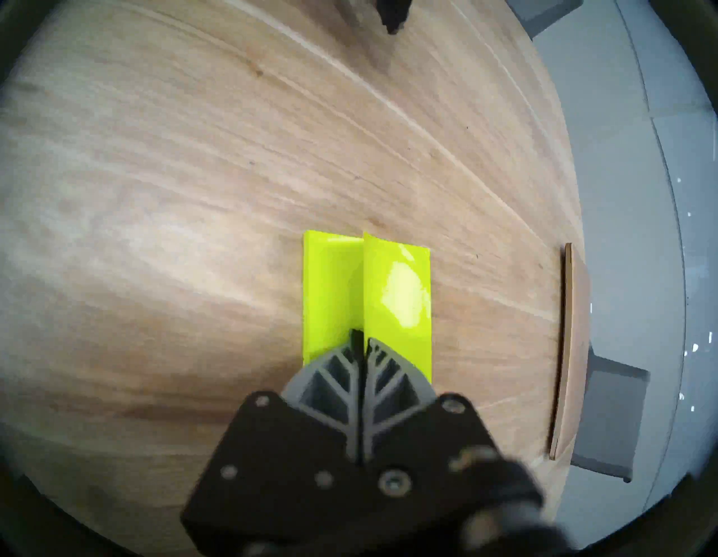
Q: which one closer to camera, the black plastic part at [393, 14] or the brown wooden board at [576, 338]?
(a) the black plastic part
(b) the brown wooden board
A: a
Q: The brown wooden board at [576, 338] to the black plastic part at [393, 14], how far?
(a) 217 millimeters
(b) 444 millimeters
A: b
